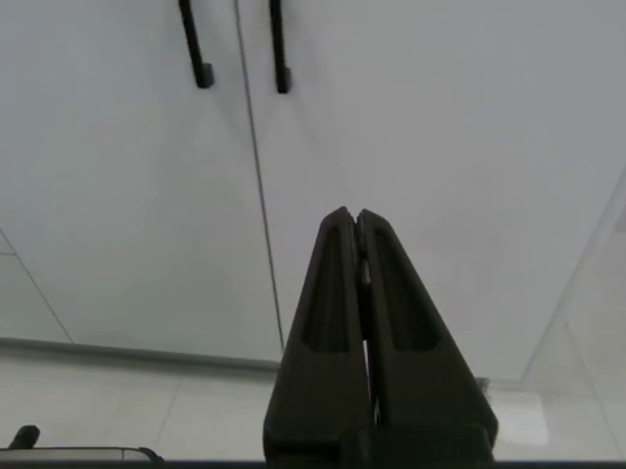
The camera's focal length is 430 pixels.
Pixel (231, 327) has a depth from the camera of 27.3 inches.
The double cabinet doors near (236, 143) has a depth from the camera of 18.3 inches.
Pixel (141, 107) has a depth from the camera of 17.7 inches.
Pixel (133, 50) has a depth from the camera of 16.1 inches.
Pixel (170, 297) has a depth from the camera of 25.9 inches.
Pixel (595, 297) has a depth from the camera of 35.0 inches.
